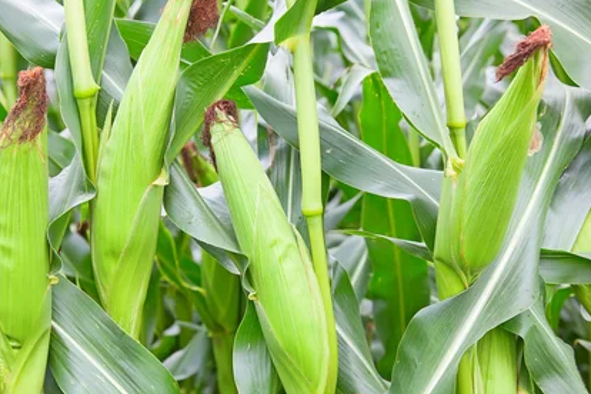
Question: How distant is the broad green leaf located at 473,304 from the corn husk located at 20,256 in metres?
Answer: The distance from the corn husk located at 20,256 to the broad green leaf located at 473,304 is 0.355 m.

Question: How long is the brown silk tuft located at 27,109 in reality in metres?
Answer: The span of the brown silk tuft located at 27,109 along its longest direction is 0.057 m.

Question: Along the viewing direction, how far away is the broad green leaf located at 473,304 in metres?
Answer: From the viewpoint of this photo, the broad green leaf located at 473,304 is 1.032 m away.

